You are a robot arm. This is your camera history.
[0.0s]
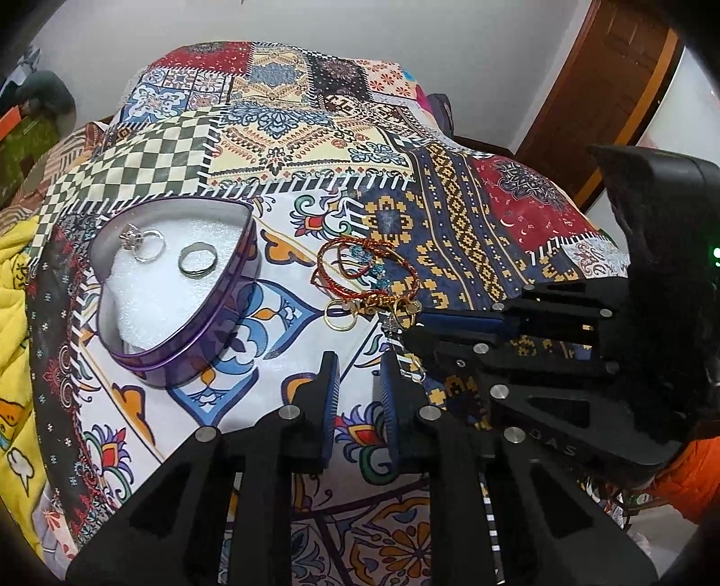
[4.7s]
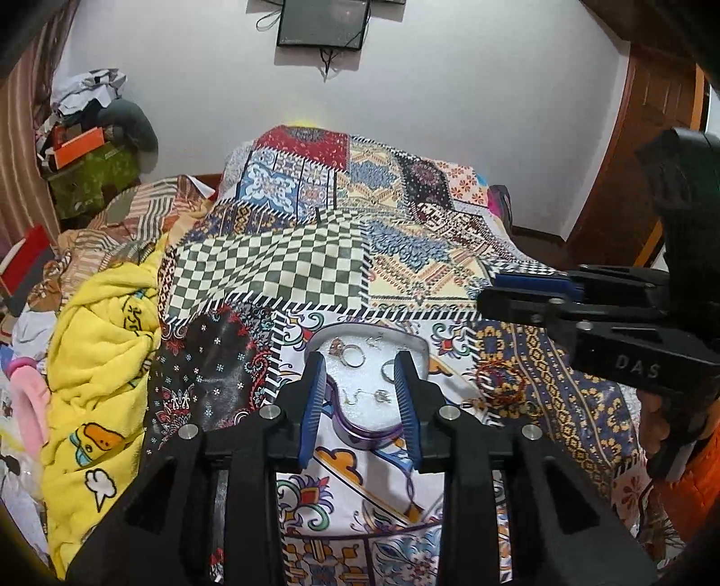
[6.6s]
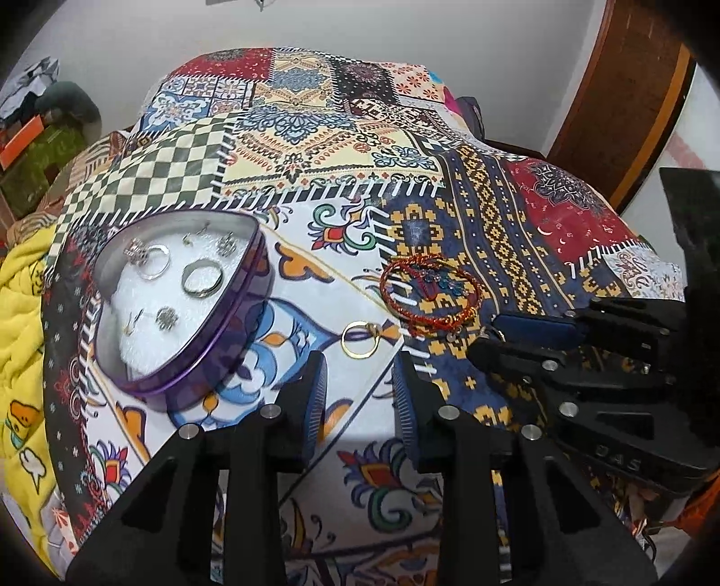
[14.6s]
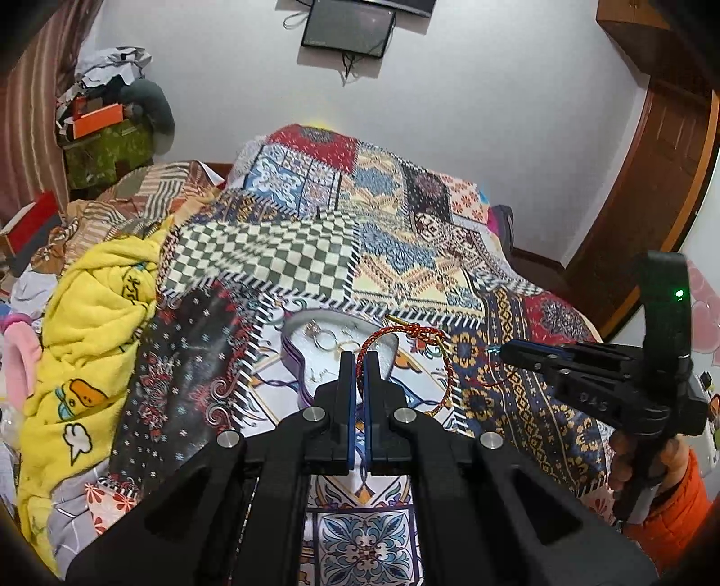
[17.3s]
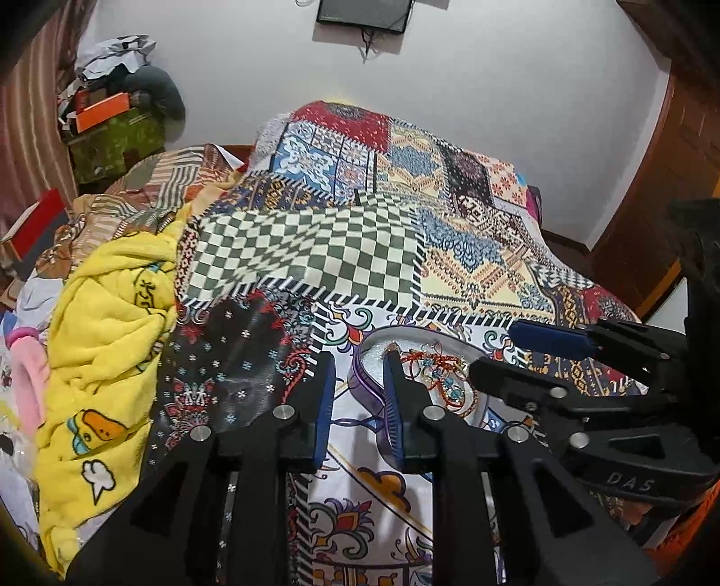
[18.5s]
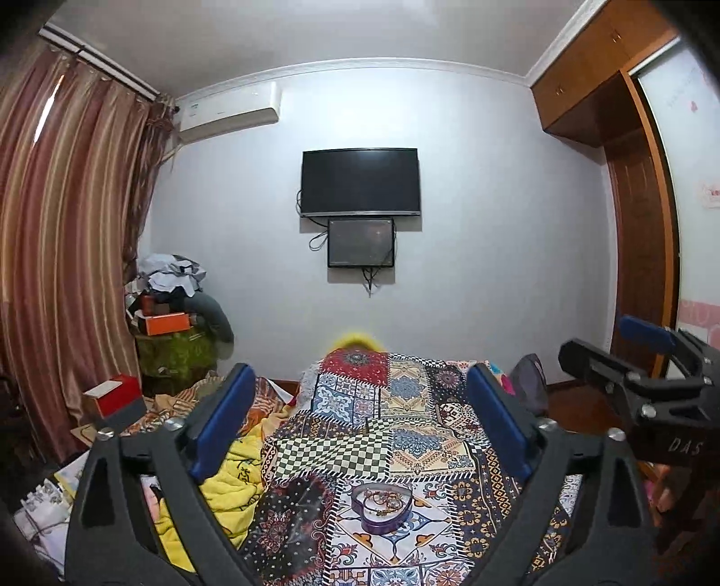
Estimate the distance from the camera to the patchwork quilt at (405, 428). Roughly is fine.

About 0.61m.

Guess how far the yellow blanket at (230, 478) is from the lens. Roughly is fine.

0.45m.

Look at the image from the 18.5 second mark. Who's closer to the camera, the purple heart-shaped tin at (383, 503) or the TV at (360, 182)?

The purple heart-shaped tin is closer.

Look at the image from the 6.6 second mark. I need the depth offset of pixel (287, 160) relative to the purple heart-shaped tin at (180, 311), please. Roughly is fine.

I'd say 0.09m.

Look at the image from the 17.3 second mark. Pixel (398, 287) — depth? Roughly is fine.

About 0.26m from the camera.

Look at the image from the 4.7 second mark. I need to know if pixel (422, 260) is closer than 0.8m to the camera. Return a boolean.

true

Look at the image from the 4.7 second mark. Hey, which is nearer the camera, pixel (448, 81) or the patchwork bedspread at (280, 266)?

The patchwork bedspread at (280, 266), it seems.

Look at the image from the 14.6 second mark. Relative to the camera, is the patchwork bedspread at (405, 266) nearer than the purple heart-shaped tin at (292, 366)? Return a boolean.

false

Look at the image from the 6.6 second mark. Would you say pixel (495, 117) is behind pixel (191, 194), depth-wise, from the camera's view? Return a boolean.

true

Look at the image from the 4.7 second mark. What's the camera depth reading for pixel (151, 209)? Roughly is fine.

About 0.70m from the camera.

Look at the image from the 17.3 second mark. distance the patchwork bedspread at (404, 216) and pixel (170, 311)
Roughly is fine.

Around 0.32m, point to point.

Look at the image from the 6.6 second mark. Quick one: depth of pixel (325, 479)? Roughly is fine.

About 0.09m.

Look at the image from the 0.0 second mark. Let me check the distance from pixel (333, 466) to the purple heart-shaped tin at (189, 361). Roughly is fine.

Straight line: 0.07m.

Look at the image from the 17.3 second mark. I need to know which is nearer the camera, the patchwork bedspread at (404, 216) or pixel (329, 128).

Should be the patchwork bedspread at (404, 216).

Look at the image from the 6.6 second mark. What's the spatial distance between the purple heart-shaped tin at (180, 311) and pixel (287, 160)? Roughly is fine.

It comes to 0.14m.

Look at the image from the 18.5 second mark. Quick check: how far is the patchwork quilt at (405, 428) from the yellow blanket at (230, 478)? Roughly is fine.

Close to 0.43m.

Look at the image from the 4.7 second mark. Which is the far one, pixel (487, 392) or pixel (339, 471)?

pixel (487, 392)

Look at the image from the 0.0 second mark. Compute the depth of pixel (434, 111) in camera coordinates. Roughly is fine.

Pixel (434, 111) sits about 1.27m away.

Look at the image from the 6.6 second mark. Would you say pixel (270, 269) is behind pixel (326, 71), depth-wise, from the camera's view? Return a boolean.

false

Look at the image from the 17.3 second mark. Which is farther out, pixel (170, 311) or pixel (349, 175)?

Pixel (349, 175) is deeper.

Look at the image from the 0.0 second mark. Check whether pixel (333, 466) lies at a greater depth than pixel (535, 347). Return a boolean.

false

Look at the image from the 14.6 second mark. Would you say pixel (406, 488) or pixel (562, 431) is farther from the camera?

Farther: pixel (562, 431)

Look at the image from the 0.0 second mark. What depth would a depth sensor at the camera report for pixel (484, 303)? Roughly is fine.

0.19m, roughly.

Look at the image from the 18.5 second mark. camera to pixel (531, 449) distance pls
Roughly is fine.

Roughly 0.07m from the viewpoint.

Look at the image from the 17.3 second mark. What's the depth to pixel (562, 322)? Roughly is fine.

Estimated at 0.27m.

